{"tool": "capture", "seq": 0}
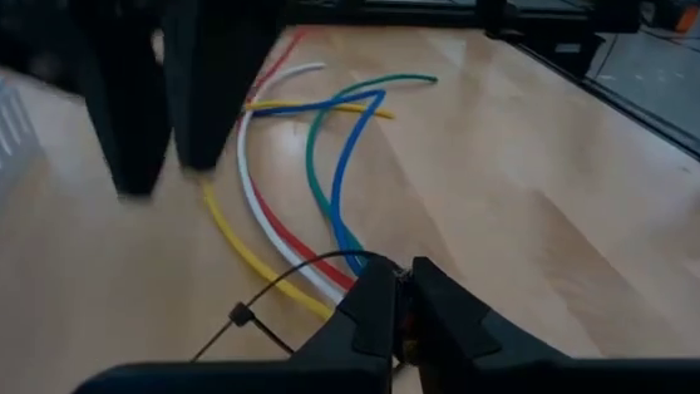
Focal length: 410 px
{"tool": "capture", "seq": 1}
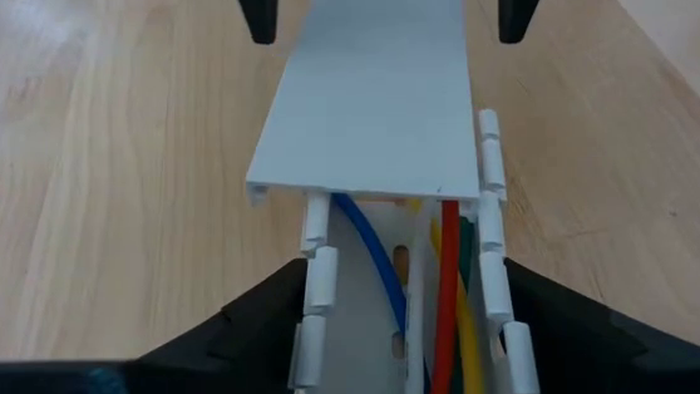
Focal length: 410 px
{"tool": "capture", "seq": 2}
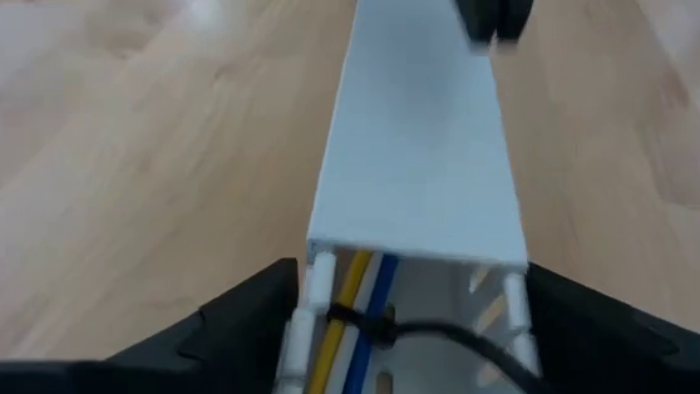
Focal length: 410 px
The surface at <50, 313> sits one hundred twenty-seven millimetres from the camera.
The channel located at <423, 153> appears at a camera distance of one hundred eleven millimetres.
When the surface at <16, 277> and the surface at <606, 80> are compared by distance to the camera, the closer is the surface at <16, 277>.
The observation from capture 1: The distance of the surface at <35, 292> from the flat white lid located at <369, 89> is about one hundred twenty-nine millimetres.
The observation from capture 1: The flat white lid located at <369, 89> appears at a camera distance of one hundred seven millimetres.
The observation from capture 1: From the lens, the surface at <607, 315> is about sixty-nine millimetres away.
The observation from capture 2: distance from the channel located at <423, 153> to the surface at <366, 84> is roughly thirty-one millimetres
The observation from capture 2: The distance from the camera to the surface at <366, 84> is one hundred twenty-seven millimetres.
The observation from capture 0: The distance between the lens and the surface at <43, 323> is one hundred sixty-seven millimetres.
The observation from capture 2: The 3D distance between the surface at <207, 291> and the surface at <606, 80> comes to two hundred forty-seven millimetres.
